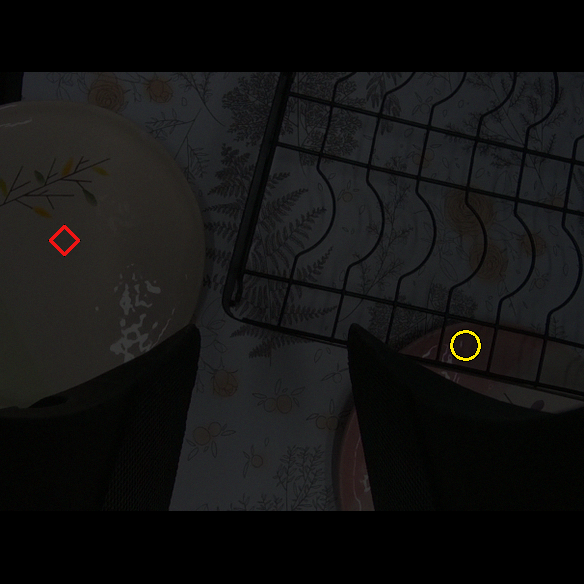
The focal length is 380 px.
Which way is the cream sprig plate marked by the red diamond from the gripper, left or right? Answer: Hmm, left.
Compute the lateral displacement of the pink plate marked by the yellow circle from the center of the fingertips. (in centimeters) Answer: Around 13.5 centimetres right.
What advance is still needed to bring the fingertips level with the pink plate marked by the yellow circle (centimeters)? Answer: About 5.6 centimetres along the axis.
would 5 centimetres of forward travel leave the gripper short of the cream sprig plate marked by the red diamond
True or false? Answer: True
